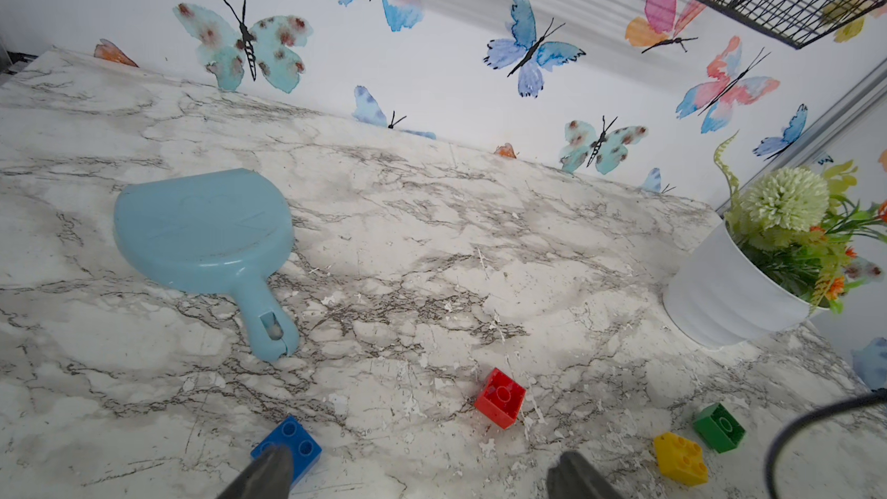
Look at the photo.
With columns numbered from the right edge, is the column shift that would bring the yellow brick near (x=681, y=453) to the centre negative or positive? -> positive
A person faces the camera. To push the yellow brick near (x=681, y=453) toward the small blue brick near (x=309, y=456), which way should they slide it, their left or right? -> right
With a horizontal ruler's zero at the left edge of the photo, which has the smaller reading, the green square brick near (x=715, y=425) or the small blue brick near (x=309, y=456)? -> the small blue brick
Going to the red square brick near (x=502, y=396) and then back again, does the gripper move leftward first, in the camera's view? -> no
